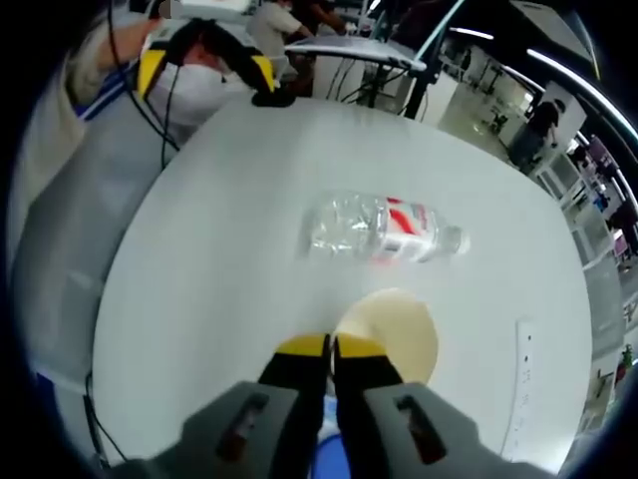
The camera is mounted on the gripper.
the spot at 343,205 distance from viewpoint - 195 millimetres
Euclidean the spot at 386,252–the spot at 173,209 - 263 millimetres
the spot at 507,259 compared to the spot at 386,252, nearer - the spot at 386,252
